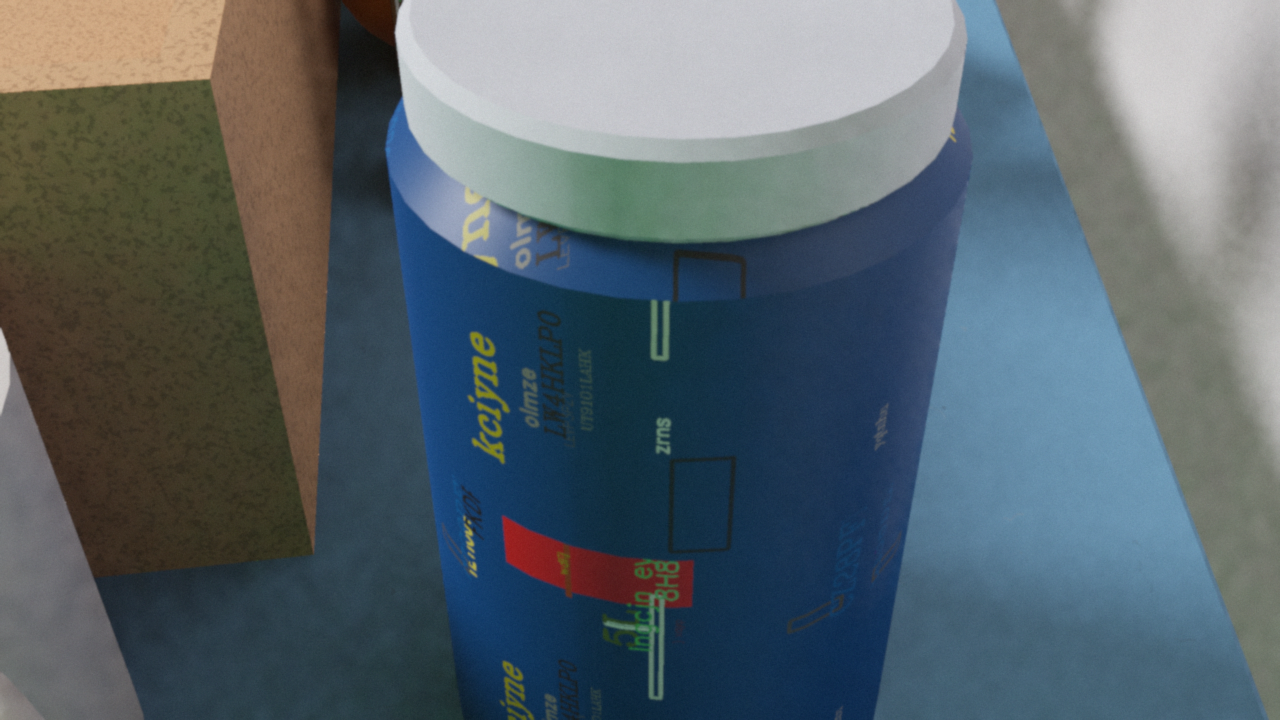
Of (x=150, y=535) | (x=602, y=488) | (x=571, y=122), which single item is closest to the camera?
(x=571, y=122)

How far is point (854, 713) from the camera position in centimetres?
25.4

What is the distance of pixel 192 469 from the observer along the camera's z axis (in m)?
0.296

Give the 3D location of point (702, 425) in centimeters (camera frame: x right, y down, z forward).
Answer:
(0.8, 0.9, 18.8)

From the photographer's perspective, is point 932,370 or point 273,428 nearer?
point 932,370

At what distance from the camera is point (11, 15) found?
520 mm

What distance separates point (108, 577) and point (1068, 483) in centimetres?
22.3

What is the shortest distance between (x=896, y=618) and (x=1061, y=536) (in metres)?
0.048

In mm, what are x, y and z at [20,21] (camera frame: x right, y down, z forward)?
(-229, -125, 517)

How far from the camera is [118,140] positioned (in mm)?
245

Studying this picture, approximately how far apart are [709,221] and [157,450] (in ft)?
0.545

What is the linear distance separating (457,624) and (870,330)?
103 millimetres

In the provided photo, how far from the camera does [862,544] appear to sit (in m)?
0.219

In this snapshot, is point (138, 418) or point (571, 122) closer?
point (571, 122)

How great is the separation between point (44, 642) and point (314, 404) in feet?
0.396

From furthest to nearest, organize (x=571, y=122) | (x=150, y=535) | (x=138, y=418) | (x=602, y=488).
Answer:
1. (x=150, y=535)
2. (x=138, y=418)
3. (x=602, y=488)
4. (x=571, y=122)

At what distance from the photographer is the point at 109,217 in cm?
25.5

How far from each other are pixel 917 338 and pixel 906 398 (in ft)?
0.036

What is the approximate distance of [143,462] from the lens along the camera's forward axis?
11.51 inches

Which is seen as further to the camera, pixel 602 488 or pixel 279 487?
pixel 279 487

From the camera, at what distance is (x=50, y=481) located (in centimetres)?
23.5

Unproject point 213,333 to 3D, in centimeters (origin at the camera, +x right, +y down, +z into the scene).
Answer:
(-8.4, -0.5, 27.4)

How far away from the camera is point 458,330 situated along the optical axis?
7.63 inches
